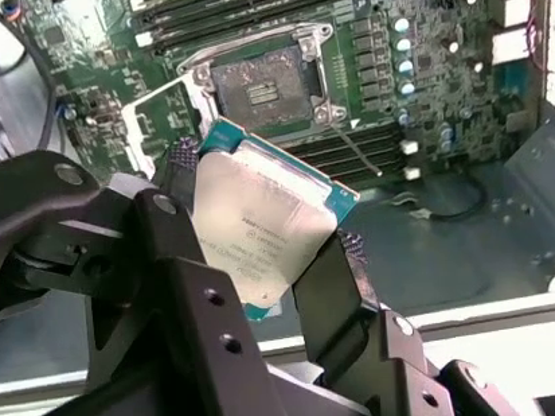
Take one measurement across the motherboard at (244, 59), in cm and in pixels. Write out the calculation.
Physical size ≈ 30.3 cm
Edges: (49, 59), (526, 59)
Apparent size = 526 - 49 = 477 px
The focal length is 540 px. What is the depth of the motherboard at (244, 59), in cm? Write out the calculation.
Distance from the camera = focal length · physical size / apparent size = 540 · 30.3 / 477 = 34.3 cm
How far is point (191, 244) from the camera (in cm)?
10.2
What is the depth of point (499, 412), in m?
0.102
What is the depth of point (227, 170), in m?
0.138
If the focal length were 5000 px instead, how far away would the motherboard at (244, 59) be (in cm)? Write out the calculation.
Distance from the camera = focal length · physical size / apparent size = 5000 · 30.3 / 477 = 317.6 cm
